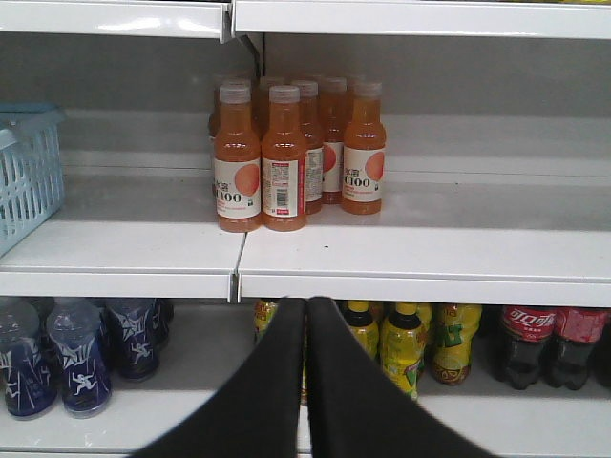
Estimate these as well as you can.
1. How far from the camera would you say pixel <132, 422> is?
737 mm, roughly.
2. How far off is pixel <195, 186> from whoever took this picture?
Depth: 838 mm.
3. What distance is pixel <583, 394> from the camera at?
806 mm.
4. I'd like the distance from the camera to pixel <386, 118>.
Roughly 850 mm from the viewpoint.
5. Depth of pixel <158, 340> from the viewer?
It's roughly 849 mm from the lens.
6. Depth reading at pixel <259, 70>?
Somewhere near 815 mm.
